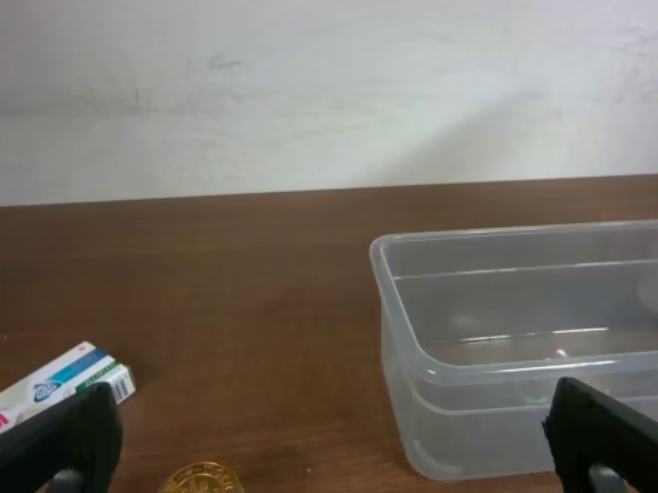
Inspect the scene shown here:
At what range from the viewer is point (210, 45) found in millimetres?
527

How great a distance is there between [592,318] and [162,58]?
52.7 centimetres

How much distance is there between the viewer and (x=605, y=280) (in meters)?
0.34

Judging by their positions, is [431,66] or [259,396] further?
[431,66]

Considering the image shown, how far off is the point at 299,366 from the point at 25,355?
0.22m

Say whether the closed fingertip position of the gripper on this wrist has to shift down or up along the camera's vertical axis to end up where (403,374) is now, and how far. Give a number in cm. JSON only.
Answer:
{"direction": "down", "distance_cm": 3.0}

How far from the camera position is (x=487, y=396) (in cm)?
21.3

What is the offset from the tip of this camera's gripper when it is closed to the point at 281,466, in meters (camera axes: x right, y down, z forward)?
(-0.030, 0.098, 0.171)

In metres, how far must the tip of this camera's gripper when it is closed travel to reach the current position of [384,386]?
0.24

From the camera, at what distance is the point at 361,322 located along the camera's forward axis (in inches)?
14.96

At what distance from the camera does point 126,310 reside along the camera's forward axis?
1.308 ft

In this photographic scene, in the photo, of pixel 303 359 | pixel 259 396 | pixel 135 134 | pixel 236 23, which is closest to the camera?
pixel 259 396

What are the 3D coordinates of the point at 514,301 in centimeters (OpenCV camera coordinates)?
(14.4, 4.3, 34.1)

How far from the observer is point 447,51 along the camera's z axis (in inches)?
22.03

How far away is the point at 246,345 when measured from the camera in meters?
0.36

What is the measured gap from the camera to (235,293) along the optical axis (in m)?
0.42

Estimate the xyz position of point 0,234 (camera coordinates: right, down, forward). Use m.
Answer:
(-0.382, -0.013, 0.522)

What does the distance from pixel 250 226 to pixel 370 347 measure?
0.24 metres

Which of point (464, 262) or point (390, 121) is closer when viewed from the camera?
point (464, 262)

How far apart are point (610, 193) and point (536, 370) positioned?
527 millimetres

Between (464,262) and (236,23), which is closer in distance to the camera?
(464,262)

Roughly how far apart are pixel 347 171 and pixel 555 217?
0.28 metres

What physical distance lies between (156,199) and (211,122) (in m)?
0.13

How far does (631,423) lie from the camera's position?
7.0 centimetres

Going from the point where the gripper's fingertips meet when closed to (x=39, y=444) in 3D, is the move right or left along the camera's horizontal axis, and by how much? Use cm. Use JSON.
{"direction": "left", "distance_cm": 4.7}

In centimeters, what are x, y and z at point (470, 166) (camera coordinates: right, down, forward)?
(20.5, -11.6, 63.8)

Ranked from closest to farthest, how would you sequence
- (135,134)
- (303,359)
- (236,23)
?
(303,359)
(236,23)
(135,134)
